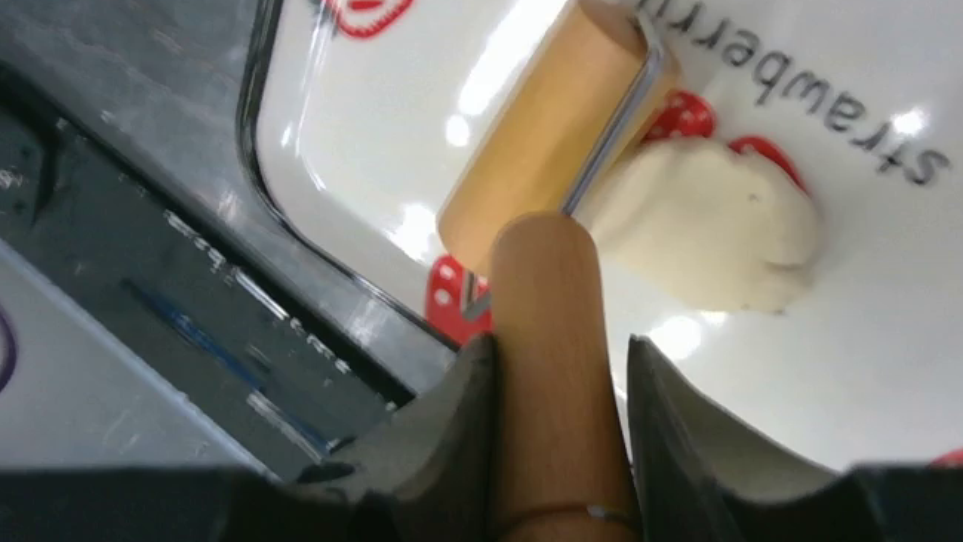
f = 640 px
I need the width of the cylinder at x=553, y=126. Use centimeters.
2.9
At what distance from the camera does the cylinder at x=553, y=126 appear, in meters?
0.181
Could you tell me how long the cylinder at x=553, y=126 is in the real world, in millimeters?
95
